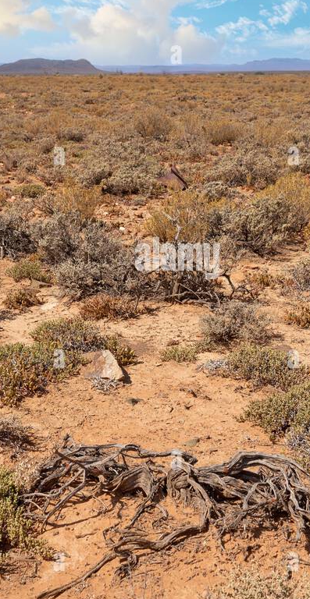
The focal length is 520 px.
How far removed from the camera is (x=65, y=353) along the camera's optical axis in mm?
5942

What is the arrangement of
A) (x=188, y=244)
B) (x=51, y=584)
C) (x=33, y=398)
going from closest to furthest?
(x=51, y=584) → (x=33, y=398) → (x=188, y=244)

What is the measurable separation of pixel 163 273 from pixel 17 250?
9.82 ft

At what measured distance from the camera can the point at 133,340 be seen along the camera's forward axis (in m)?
6.56

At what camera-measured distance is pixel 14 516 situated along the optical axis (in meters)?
3.75

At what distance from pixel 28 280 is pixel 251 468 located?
17.6 feet

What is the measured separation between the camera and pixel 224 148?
1783 centimetres

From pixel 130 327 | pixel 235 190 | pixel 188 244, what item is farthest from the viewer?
pixel 235 190

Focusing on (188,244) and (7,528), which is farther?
(188,244)

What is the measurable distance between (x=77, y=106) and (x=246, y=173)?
17.6 metres

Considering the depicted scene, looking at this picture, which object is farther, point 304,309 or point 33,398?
point 304,309

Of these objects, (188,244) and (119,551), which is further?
(188,244)

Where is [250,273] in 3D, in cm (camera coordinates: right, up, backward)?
(155, 43, -844)

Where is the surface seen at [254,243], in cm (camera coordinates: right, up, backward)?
(177, 99, -917)

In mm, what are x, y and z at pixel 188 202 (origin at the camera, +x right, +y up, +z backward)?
(614, 1768, -9450)

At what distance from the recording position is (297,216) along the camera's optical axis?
1016cm

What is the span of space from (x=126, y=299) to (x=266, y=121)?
55.5 feet

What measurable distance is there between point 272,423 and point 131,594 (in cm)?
199

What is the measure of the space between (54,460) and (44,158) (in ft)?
42.5

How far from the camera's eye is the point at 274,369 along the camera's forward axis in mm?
5458

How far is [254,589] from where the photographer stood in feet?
9.48

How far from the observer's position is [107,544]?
11.8 feet

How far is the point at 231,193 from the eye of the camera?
1197cm
